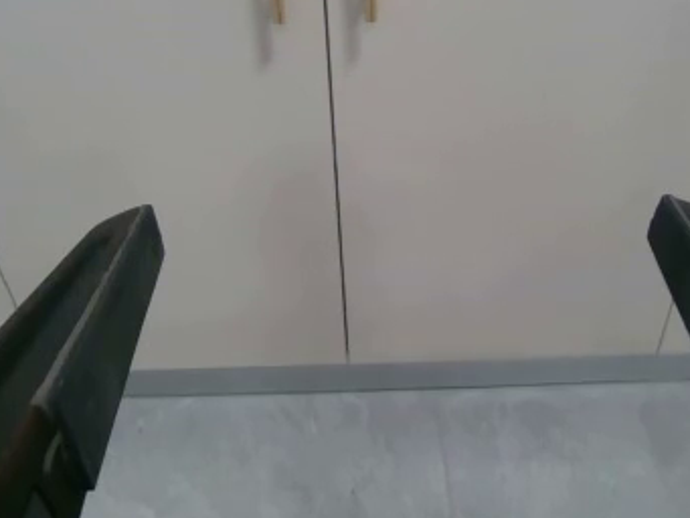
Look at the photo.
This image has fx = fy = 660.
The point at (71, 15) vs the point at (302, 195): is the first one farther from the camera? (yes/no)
No.
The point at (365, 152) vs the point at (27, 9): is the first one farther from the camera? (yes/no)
Yes.
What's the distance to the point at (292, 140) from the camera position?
27.3 inches.
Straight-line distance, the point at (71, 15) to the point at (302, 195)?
11.3 inches.
